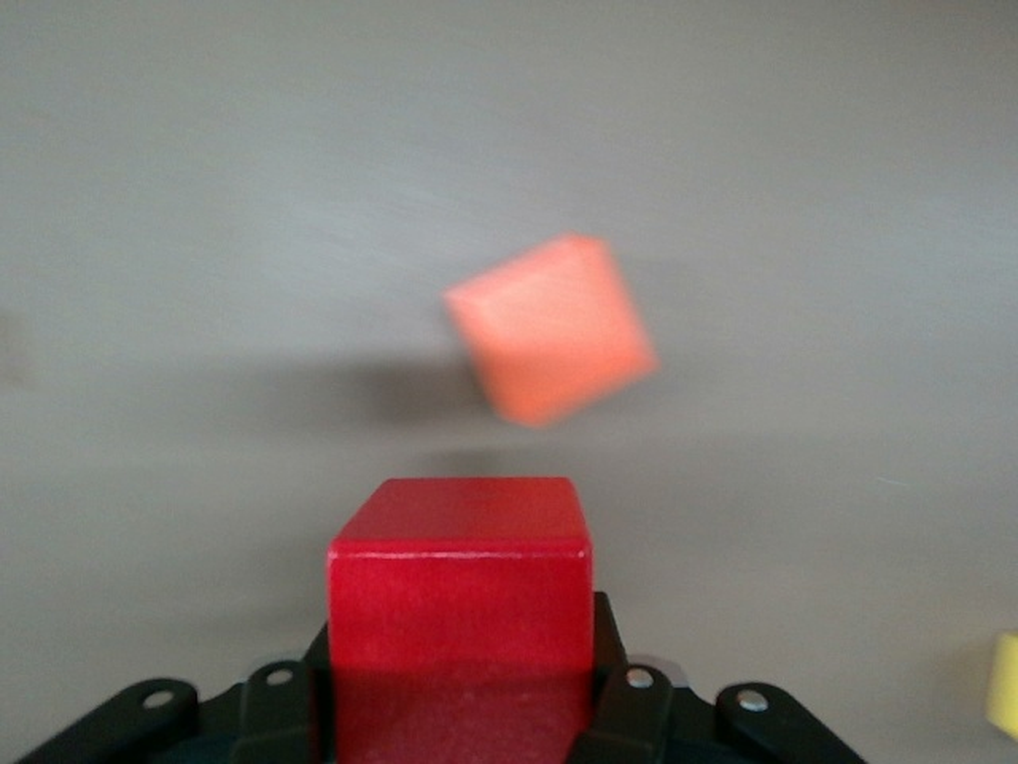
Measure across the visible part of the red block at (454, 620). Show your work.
Actual size ≈ 5.0 cm
Endpoints: (330, 620), (592, 620)
Size in pixels = 592 − 330 = 262 px
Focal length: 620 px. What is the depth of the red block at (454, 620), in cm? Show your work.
Depth = focal length × actual size ÷ size in pixels = 620 × 5.0 ÷ 262 = 11.8 cm
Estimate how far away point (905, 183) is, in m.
0.275
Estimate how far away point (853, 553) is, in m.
0.298
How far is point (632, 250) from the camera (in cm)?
26.1
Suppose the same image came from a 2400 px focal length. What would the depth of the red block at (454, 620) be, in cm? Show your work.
Depth = focal length × actual size ÷ size in pixels = 2400 × 5.0 ÷ 262 = 45.8 cm
